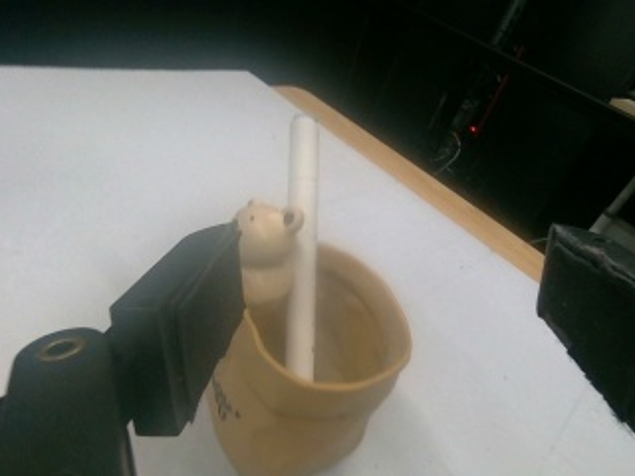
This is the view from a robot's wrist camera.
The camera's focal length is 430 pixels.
<question>Between the spot at x=429, y=66 and the spot at x=2, y=223, which is nearer the lens?</question>
<answer>spot at x=2, y=223</answer>
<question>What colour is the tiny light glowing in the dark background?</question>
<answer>The tiny light is red.</answer>
<question>Let me know the depth of the stick at x=302, y=246. I need it in inches. Number only.</question>
<answer>6.7</answer>
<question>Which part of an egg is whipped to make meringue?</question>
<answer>The egg white</answer>
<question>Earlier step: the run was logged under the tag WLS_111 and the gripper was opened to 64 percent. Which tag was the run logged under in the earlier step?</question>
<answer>The run was logged under the tag WLS_111.</answer>
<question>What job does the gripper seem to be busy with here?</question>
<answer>Placing or removing a stick from a cup</answer>
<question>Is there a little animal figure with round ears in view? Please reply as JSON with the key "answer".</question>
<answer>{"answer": "yes"}</answer>
